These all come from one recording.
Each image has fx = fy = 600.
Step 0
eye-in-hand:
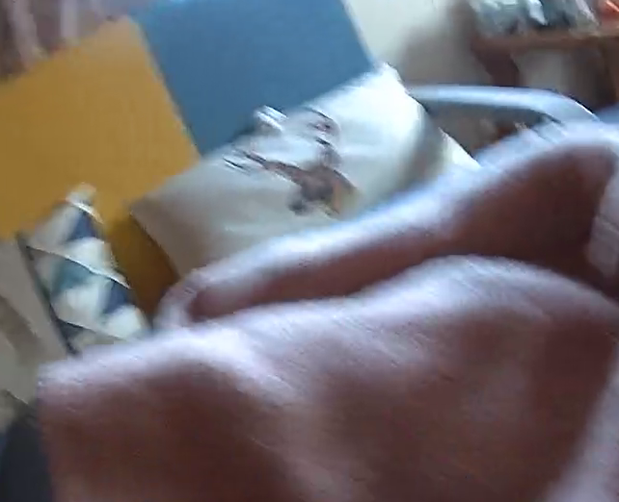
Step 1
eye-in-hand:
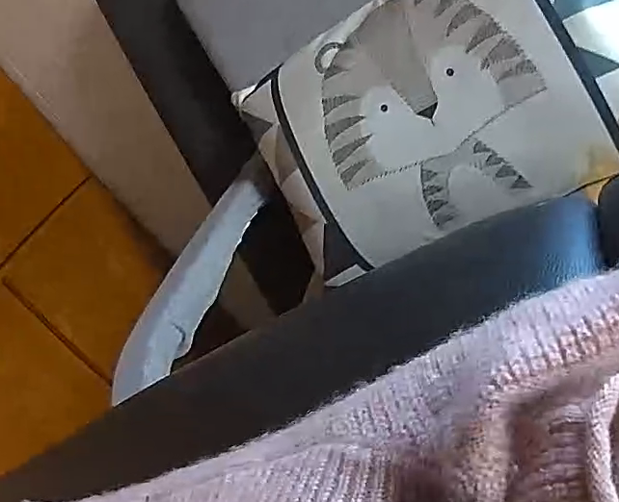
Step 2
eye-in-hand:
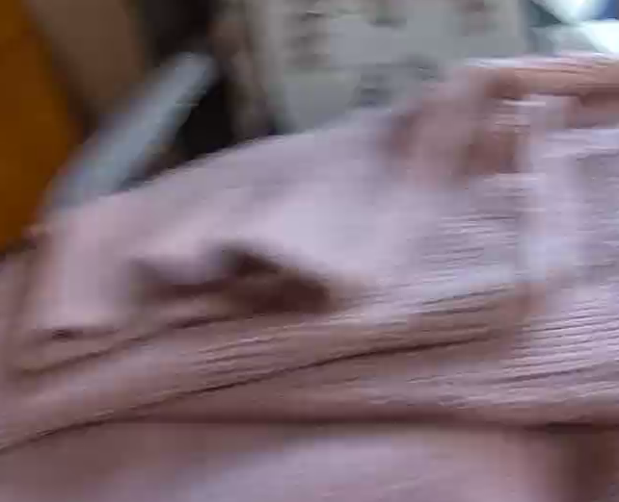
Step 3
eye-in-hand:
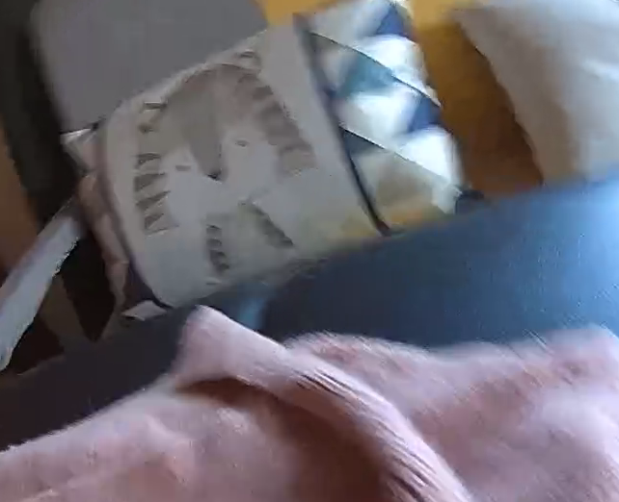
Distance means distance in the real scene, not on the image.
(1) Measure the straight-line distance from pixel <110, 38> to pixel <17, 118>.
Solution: ~26.8 centimetres
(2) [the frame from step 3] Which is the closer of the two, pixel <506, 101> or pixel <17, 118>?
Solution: pixel <506, 101>
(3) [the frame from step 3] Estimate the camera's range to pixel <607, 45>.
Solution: ~58.9 centimetres
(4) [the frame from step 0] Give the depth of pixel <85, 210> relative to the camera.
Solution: ~90.8 centimetres
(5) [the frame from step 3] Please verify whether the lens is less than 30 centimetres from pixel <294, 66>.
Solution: no
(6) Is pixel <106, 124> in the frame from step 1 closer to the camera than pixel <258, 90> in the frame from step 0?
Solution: no
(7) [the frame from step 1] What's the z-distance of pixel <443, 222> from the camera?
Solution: ~63.3 centimetres
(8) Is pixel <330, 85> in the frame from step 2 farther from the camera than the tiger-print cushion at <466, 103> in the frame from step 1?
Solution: yes
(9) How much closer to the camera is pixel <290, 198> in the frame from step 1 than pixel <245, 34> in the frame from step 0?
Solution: 28.4 centimetres
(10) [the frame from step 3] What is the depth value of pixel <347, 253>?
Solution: ~35.5 centimetres
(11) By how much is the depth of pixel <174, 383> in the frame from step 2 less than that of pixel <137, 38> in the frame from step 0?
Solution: 81.3 centimetres
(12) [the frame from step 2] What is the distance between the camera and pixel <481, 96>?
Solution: ~18.2 centimetres
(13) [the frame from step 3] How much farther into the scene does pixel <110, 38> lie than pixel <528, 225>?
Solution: ~55.8 centimetres
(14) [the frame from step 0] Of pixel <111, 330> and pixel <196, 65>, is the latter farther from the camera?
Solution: yes
